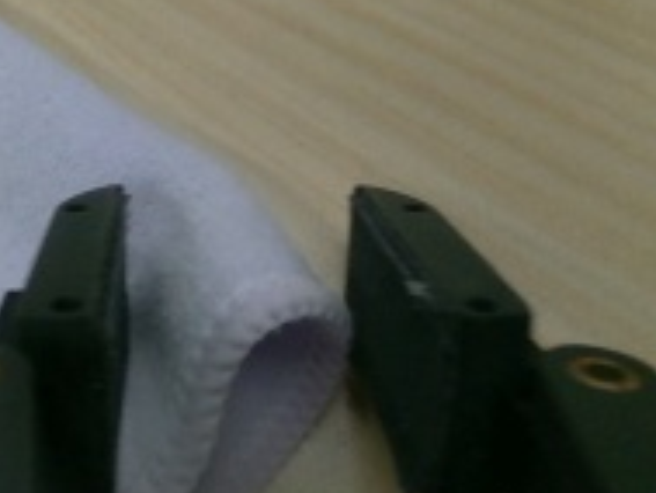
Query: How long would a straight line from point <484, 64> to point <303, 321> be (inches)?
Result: 2.5 inches
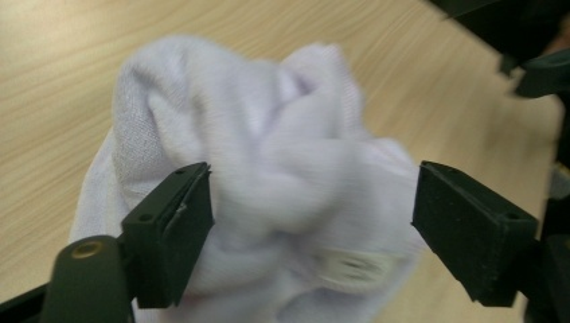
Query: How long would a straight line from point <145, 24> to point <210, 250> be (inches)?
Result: 8.4 inches
